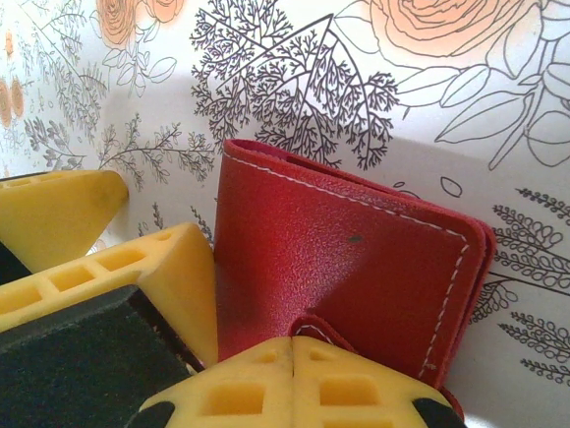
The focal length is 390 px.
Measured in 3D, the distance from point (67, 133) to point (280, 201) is 7.7 in.
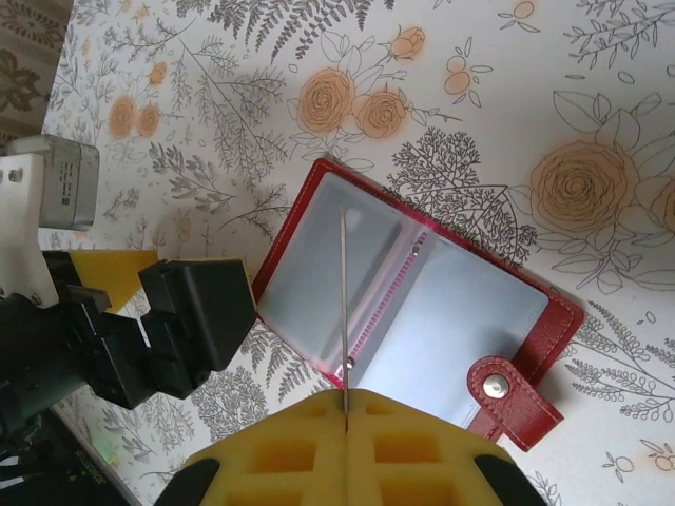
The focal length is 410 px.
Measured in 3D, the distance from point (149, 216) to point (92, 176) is 5.0 in.
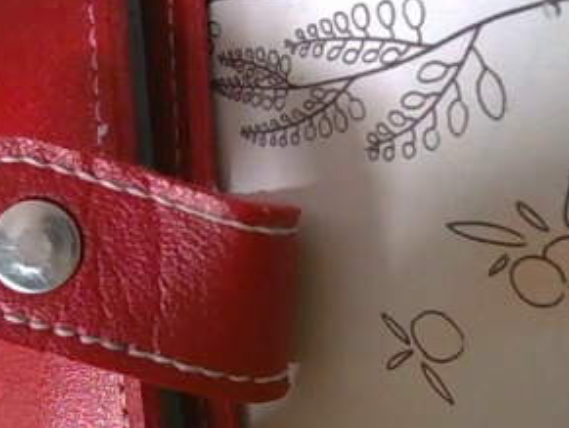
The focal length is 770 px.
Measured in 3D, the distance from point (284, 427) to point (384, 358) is 0.8 in.
